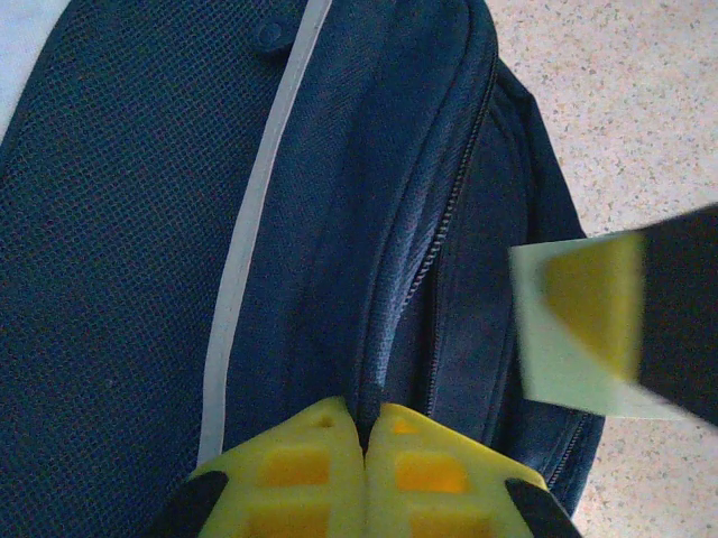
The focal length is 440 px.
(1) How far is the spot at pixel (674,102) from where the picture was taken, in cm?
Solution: It's about 30 cm away.
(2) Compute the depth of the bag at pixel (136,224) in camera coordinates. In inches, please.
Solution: Close to 5 in.
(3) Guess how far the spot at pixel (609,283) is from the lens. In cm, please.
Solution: 10 cm from the camera.
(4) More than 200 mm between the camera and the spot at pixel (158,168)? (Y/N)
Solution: N
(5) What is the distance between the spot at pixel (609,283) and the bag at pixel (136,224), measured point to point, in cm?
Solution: Approximately 13 cm.
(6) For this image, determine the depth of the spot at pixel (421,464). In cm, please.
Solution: Approximately 7 cm.
